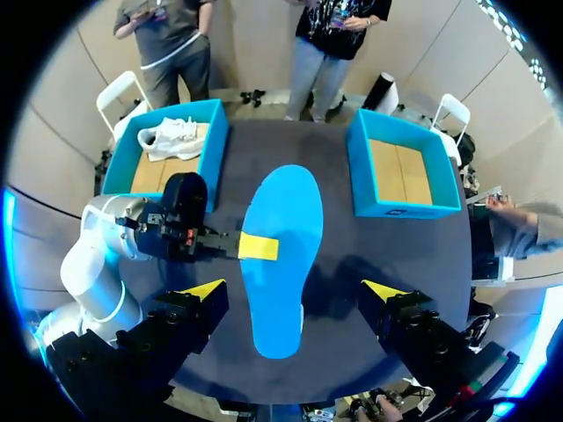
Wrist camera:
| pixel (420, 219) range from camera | 0.556 m |
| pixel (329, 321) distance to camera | 0.457 m |
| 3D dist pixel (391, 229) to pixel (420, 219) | 0.143 m |
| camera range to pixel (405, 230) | 0.540 m |
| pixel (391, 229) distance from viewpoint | 0.536 m |
